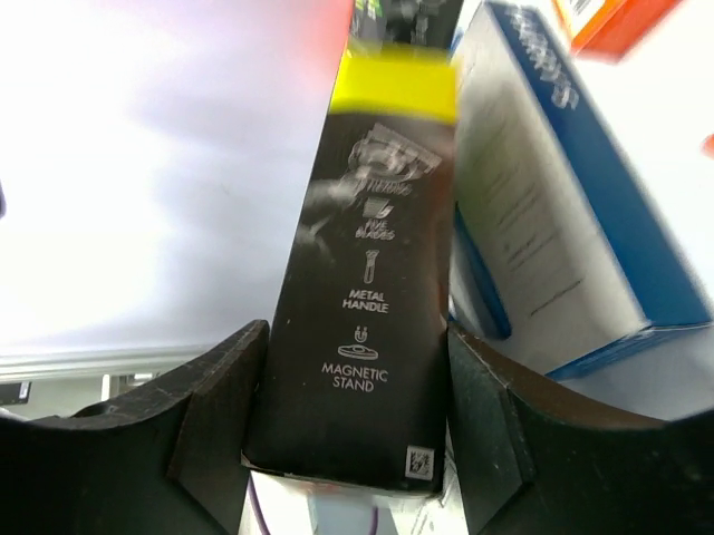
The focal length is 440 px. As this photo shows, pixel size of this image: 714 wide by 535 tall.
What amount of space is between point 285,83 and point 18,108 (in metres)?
0.289

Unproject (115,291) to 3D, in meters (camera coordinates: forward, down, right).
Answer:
(0.649, 0.038, -0.356)

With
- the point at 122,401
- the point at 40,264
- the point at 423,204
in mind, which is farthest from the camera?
the point at 40,264

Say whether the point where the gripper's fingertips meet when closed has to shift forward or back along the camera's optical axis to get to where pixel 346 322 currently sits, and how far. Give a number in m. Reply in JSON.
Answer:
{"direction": "back", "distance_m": 0.023}

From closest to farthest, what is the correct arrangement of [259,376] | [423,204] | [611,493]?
[611,493]
[259,376]
[423,204]

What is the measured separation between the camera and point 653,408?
176 millimetres

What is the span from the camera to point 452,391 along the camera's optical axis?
0.119 metres

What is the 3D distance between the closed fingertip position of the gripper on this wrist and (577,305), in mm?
94

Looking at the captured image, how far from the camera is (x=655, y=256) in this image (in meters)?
0.161

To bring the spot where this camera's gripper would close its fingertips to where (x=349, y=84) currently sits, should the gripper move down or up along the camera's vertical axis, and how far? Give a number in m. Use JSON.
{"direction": "up", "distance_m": 0.094}

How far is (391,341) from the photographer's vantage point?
12.3cm

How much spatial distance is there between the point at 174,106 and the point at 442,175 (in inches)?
17.77

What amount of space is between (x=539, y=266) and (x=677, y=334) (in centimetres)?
5.6

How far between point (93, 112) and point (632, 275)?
1.784ft

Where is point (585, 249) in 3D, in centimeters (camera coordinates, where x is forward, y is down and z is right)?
(16.8, -0.7, 8.9)

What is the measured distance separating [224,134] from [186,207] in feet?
0.388

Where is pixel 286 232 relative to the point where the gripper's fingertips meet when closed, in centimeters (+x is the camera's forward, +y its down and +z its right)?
(51.1, -6.9, -10.0)

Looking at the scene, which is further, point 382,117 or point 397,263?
point 382,117

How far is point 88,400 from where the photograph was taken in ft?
2.717

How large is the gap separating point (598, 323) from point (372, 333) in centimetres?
9.4

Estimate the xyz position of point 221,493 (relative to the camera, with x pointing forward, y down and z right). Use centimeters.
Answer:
(9.4, 4.9, -2.9)

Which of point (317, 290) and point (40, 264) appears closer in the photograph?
point (317, 290)

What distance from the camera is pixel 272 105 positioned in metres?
0.534

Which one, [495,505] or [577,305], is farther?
[577,305]

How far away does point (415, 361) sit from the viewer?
0.121 metres

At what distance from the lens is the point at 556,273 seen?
0.182 meters

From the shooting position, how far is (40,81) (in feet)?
1.502
